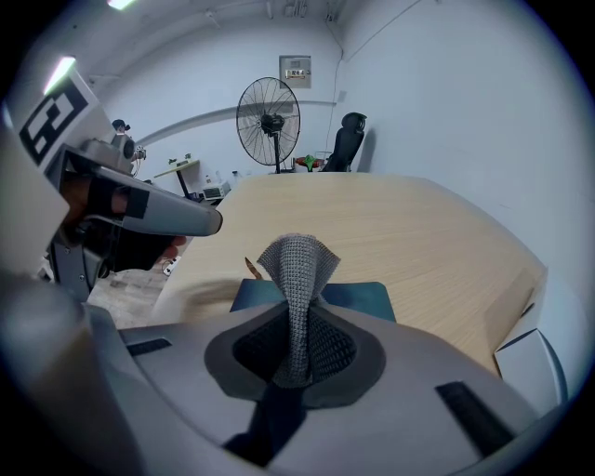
which is nearer, the office chair at pixel (347, 140) or the notebook at pixel (358, 297) Answer: the notebook
From the camera, how far is the grey knitted cloth at pixel (297, 266)? Give it in m. Answer: 0.090 m
What's the camera depth reading for point (220, 234)? Give it in m. Answer: 0.233 m
Of point (357, 150) and point (317, 316), which lies nearer to the camera? Answer: point (317, 316)
